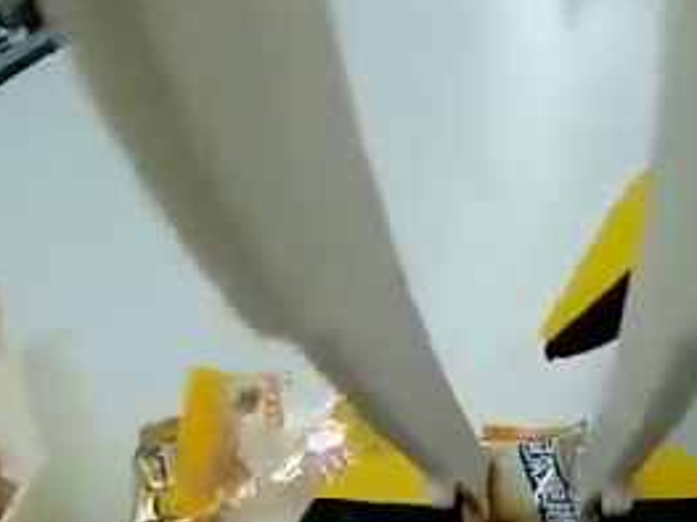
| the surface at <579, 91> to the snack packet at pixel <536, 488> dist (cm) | 25.2 |
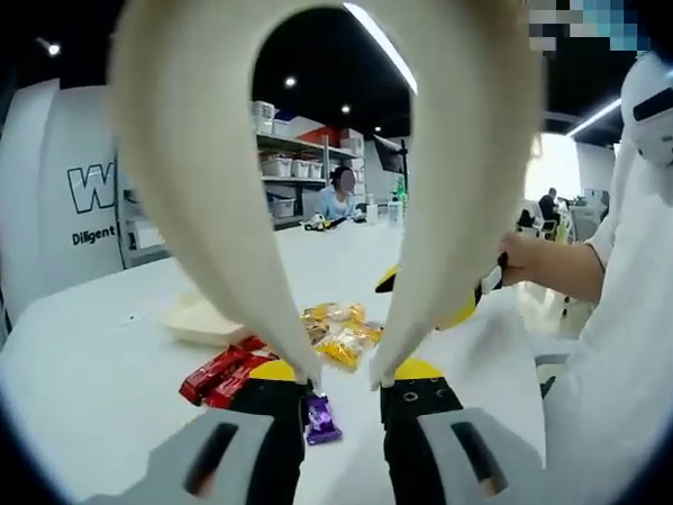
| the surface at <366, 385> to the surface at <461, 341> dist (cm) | 13.3 |
